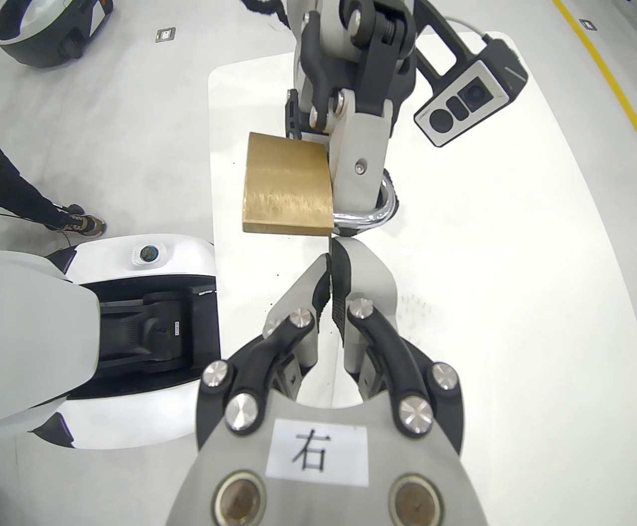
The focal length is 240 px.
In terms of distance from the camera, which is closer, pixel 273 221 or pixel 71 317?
pixel 273 221

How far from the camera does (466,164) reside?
14.38 inches

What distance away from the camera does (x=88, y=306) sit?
1.122ft

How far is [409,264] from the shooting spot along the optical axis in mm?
332

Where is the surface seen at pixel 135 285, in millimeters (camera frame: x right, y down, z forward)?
(-579, 99, 691)

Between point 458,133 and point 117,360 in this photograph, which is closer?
point 458,133

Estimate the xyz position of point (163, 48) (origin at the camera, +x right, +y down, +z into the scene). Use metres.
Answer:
(-1.033, -1.310, 1.384)

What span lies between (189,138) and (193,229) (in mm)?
522

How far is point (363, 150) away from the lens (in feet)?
0.300

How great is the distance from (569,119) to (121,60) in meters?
2.793

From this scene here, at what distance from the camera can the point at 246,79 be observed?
0.425 meters

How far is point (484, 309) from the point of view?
0.314 metres

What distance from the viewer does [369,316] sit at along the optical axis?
7.9 centimetres

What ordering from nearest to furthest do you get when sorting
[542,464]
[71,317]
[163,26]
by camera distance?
[542,464] < [71,317] < [163,26]

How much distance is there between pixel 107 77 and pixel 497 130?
7.103ft

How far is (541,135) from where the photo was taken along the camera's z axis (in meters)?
0.374

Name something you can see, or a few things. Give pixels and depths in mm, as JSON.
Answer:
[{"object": "tabletop", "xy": [498, 248], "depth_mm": 332}, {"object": "shackle", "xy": [370, 215], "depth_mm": 104}]

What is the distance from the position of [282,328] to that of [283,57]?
1.761 feet
